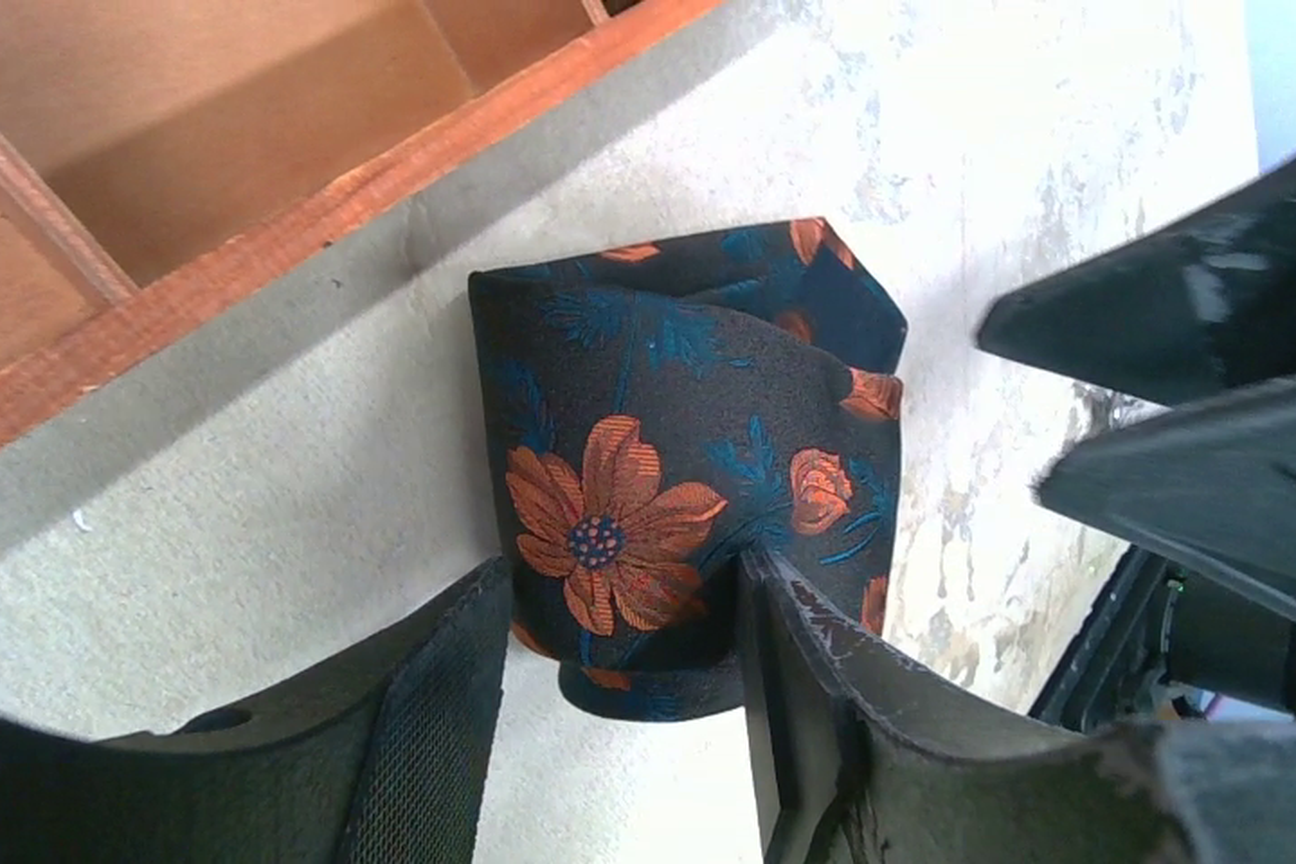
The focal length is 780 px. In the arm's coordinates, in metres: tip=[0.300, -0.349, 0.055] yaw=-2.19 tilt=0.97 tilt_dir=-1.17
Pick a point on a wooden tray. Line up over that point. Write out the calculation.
Wooden tray: at (152, 143)
Spot straight below the gripper: (635, 570)
Gap right in the image ≈ -0.074 m
Gap up in the image ≈ 0.075 m
Image right, in the arm's axes = (cos(yaw), sin(yaw)) = (cos(-2.19), sin(-2.19)) = (-0.580, -0.814)
Image up, in the arm's axes = (-sin(yaw), cos(yaw)) = (0.814, -0.580)
Move = gap right × image right + gap up × image up = -0.074 × (-0.580, -0.814) + 0.075 × (0.814, -0.580) = (0.104, 0.017) m
Goal = tip + move = (0.300, -0.349) + (0.104, 0.017) = (0.404, -0.332) m
Length of the move = √(0.104² + 0.017²) = 0.105 m
Lined up before moving (within 0.02 m)? 0.105 ≥ 0.02, so no
